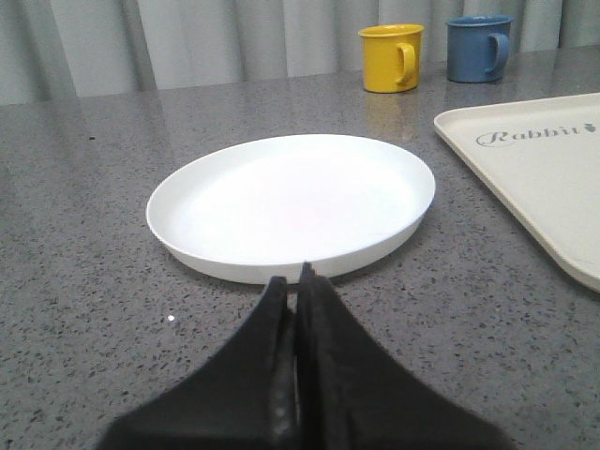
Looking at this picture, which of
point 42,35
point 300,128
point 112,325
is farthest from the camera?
point 42,35

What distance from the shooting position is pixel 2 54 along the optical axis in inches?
26.52

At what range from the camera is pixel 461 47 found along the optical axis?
21.96 inches

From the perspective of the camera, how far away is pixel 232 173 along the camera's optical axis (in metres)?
0.372

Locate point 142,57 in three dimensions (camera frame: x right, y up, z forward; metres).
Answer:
(-0.242, 0.223, 0.705)

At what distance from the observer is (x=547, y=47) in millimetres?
699

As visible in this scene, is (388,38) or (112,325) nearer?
(112,325)

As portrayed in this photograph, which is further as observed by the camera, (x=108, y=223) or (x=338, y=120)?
(x=338, y=120)

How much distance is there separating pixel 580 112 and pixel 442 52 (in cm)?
32.4

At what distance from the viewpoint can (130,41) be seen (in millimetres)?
691

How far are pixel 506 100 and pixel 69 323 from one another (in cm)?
45.5

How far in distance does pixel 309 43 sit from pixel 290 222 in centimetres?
46.1

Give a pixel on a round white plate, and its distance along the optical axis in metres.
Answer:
(291, 202), 0.322 metres

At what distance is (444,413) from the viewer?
0.206 feet

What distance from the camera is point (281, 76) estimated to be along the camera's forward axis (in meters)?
0.718

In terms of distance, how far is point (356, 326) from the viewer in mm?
91

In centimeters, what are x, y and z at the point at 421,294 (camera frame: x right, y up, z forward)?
(5.8, -4.4, 22.4)

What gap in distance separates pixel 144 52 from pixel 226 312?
0.587m
